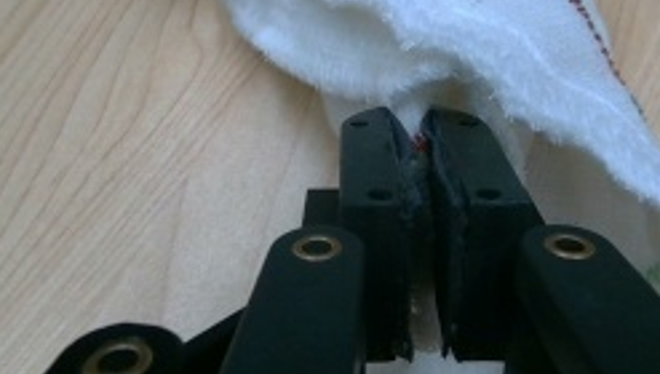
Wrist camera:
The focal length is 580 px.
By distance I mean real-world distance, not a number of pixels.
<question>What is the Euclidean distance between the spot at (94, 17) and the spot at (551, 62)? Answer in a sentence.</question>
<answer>Taking depth into account, the spot at (94, 17) and the spot at (551, 62) are 12.7 centimeters apart.</answer>
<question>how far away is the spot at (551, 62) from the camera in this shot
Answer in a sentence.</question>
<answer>The spot at (551, 62) is at a depth of 10.0 centimeters.</answer>
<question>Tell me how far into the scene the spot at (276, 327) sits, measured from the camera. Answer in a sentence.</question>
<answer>The spot at (276, 327) sits 6.2 centimeters from the camera.</answer>
